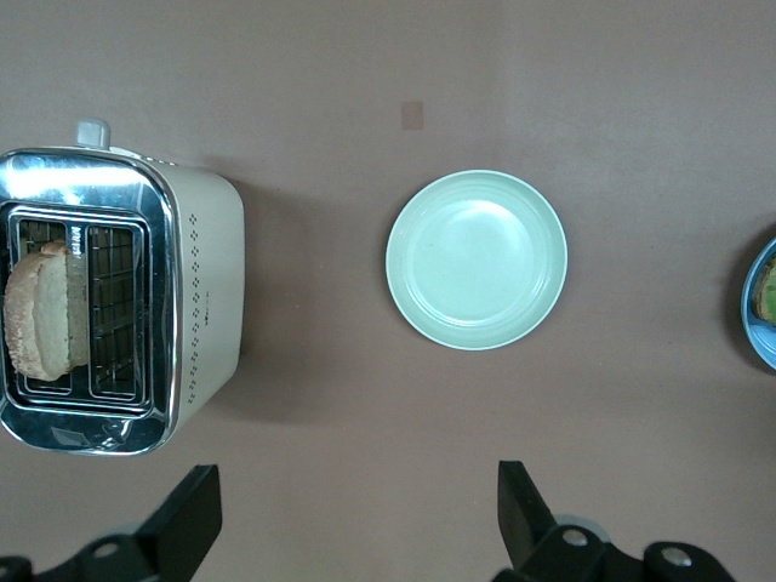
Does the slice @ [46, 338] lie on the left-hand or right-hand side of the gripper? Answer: Left
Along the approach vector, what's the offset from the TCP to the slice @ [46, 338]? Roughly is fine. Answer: 18 cm
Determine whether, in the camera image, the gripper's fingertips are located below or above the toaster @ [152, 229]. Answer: Below
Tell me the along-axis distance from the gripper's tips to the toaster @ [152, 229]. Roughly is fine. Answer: 20 cm
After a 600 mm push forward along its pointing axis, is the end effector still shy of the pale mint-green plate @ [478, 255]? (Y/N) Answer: N
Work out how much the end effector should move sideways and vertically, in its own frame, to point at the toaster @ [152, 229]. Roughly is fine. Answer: Left by 17 cm / up by 10 cm
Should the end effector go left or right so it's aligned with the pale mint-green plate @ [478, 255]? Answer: Right
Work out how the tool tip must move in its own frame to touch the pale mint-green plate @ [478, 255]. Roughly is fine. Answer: Right by 11 cm / up by 8 cm / forward by 37 cm
